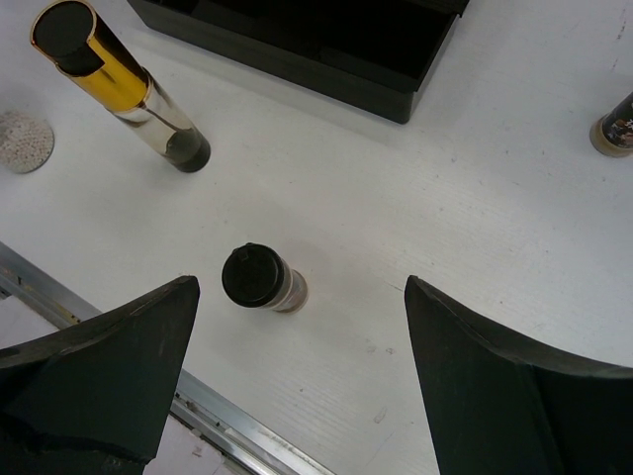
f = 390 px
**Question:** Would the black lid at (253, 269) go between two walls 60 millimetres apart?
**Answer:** yes

